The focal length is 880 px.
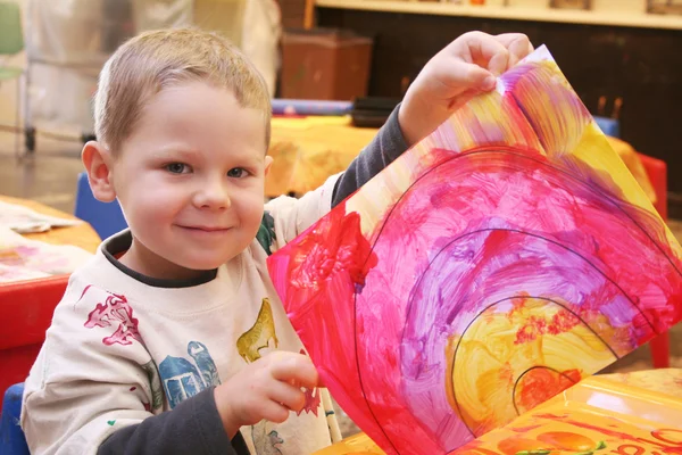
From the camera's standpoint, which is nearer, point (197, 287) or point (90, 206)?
point (197, 287)

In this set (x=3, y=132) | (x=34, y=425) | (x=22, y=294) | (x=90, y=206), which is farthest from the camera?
(x=3, y=132)

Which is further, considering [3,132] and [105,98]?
[3,132]

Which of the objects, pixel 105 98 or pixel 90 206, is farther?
pixel 90 206

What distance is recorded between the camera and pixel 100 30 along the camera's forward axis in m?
4.97

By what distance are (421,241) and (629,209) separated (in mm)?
136

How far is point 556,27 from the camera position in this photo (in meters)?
4.50

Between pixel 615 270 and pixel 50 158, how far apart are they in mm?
4914

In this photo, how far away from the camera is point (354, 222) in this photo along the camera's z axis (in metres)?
0.60

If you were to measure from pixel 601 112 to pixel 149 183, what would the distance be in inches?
163

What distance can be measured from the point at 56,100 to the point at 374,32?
190 cm

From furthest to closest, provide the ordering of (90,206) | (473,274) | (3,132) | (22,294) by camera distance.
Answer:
1. (3,132)
2. (90,206)
3. (22,294)
4. (473,274)

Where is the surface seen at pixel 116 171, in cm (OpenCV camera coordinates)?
(-19, -5, 75)

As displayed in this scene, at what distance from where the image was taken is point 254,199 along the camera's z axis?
73 cm

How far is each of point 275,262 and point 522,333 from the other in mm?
171

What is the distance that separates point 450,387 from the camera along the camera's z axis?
0.55 meters

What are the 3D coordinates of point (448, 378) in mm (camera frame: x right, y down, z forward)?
(68, 95, 555)

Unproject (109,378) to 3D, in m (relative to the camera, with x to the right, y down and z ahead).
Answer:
(-0.18, 0.11, 0.67)

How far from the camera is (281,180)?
7.12 feet

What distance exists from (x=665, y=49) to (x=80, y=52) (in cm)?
313

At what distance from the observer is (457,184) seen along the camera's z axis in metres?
0.60

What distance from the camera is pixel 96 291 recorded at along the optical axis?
72cm

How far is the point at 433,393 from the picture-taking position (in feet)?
1.80
